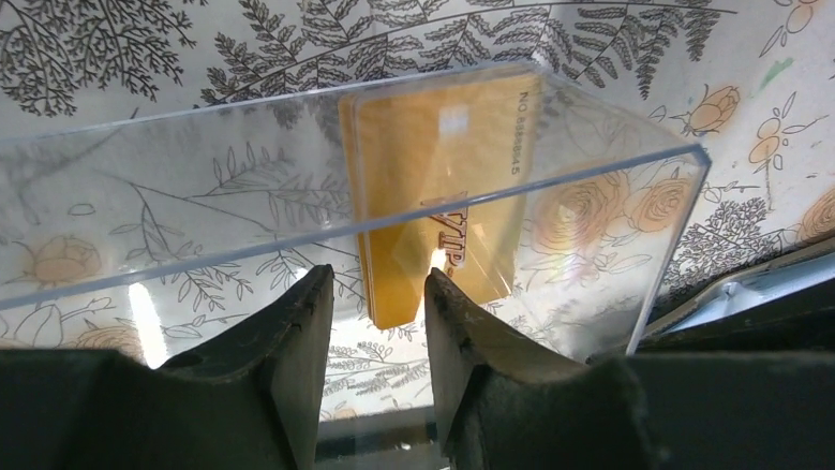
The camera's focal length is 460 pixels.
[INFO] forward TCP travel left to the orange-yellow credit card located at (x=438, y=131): 2.0 cm
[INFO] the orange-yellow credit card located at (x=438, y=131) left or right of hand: right
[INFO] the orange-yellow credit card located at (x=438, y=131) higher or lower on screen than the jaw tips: higher
